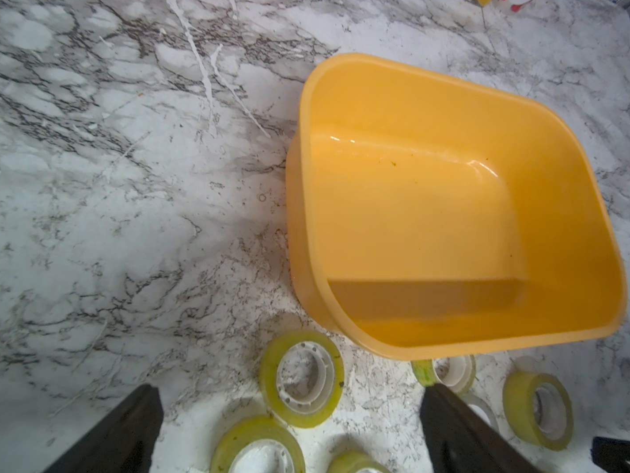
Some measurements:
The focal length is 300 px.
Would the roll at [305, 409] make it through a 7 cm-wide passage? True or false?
True.
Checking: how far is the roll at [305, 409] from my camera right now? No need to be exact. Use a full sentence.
The roll at [305, 409] lies at roughly 16 cm from the camera.
